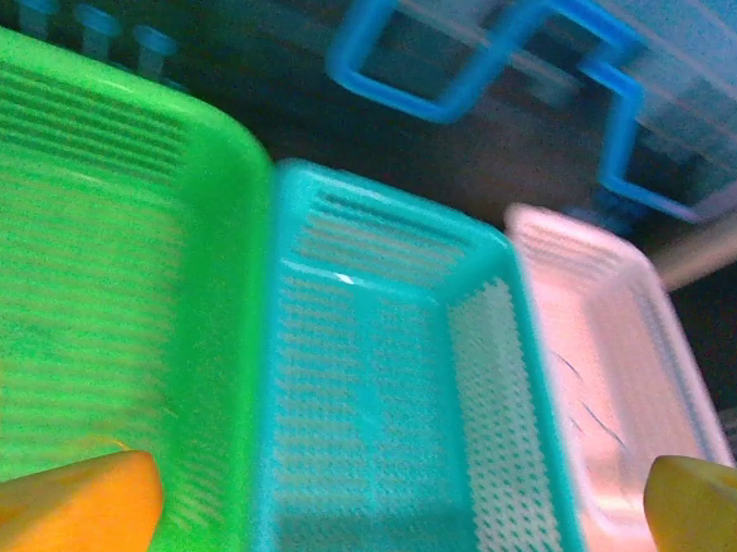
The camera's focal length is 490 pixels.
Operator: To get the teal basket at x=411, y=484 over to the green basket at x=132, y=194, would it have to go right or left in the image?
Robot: Left.
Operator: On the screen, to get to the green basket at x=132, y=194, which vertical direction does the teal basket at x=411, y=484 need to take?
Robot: Up.
